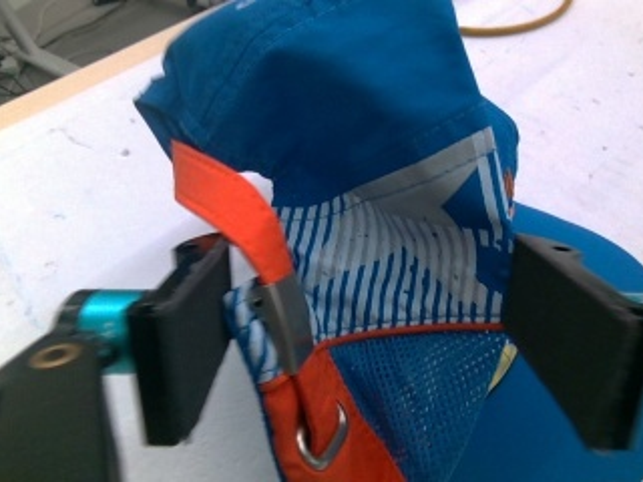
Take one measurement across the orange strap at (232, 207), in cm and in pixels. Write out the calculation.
Actual span ≈ 1.2 cm
Opposite edges: (215, 225), (253, 186)
Span in the image = √((253 - 215)² + (225 - 186)²) = 54 px
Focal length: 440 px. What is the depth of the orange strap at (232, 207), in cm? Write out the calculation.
Distance = focal length · actual span / span in the image = 440 · 1.2 / 54 = 9.8 cm
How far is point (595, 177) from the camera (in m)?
0.24
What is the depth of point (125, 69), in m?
0.38
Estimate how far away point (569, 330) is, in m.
0.08
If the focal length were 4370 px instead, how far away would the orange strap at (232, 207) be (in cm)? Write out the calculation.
Distance = focal length · actual span / span in the image = 4370 · 1.2 / 54 = 97.1 cm
